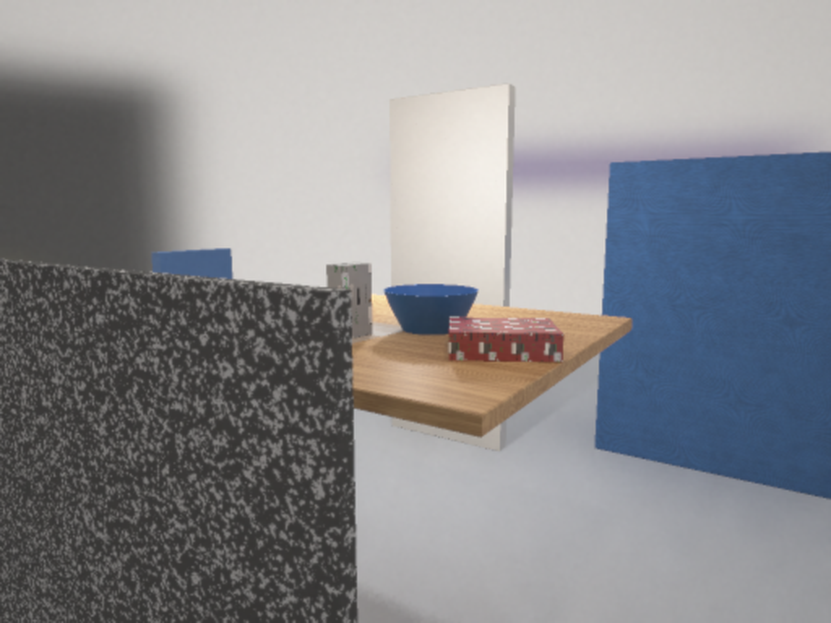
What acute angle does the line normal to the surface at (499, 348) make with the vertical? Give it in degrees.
90

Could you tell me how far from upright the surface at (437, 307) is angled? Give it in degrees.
23

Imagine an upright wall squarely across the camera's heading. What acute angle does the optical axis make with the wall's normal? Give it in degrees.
9

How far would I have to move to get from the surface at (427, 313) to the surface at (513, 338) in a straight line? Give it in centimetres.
23

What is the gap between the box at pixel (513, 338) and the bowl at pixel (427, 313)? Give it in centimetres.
4

